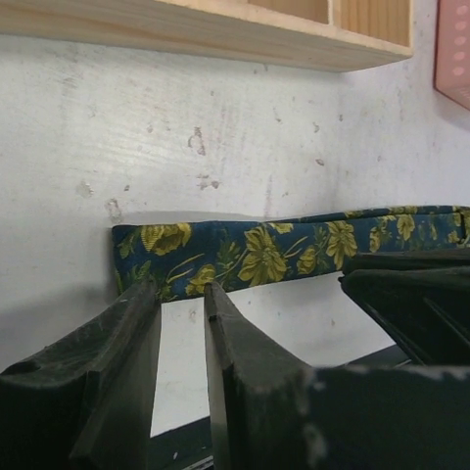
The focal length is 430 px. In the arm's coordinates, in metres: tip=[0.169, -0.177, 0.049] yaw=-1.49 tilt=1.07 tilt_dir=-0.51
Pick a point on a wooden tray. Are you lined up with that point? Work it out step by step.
Wooden tray: at (326, 34)
Spot straight below the gripper: (106, 273)
Error right in the image ≈ 0.086 m
Error up in the image ≈ 0.108 m
Image right, in the arm's axes = (cos(yaw), sin(yaw)) = (cos(-1.49), sin(-1.49)) = (0.081, -0.997)
Image up, in the arm's axes = (-sin(yaw), cos(yaw)) = (0.997, 0.081)
Move = error right · image right + error up · image up = 0.086 · (0.081, -0.997) + 0.108 · (0.997, 0.081) = (0.115, -0.077) m
Target = tip + move = (0.169, -0.177) + (0.115, -0.077) = (0.284, -0.254) m
Distance to move = √(0.115² + (-0.077)²) = 0.138 m
Lined up (within 0.02 m)? 0.138 ≥ 0.02, so no
